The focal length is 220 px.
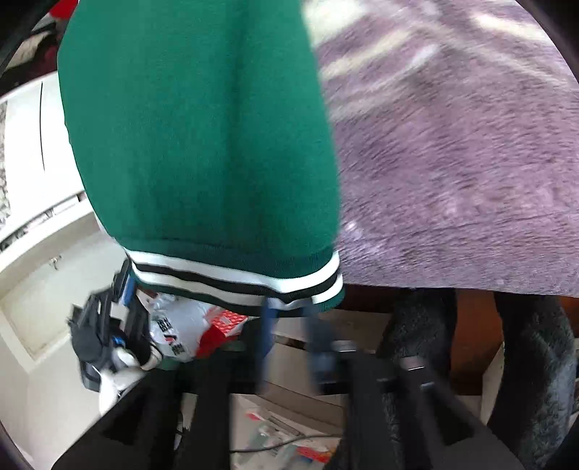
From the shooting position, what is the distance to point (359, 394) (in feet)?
0.173

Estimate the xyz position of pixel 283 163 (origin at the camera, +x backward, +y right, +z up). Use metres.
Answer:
(-0.070, -0.001, 0.027)

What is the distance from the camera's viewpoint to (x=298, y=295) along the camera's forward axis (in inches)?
4.30

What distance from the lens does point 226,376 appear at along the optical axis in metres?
0.060

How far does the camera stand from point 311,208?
79 millimetres

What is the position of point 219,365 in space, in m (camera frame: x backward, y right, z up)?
(-0.065, -0.023, -0.039)

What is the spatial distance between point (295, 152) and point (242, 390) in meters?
0.080

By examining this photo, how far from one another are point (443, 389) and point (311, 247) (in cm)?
7.3

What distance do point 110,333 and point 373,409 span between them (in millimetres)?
270

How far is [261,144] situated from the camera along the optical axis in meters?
0.067

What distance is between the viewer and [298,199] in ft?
0.252

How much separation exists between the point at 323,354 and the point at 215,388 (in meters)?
0.040

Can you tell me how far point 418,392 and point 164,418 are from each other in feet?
0.242

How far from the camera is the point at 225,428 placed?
0.134 feet

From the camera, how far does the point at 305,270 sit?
100 millimetres

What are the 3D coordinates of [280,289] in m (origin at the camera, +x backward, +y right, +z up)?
(-0.107, -0.003, -0.019)

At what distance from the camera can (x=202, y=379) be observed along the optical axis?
0.060m

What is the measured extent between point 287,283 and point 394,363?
0.194 feet

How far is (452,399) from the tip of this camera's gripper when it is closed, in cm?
10.0
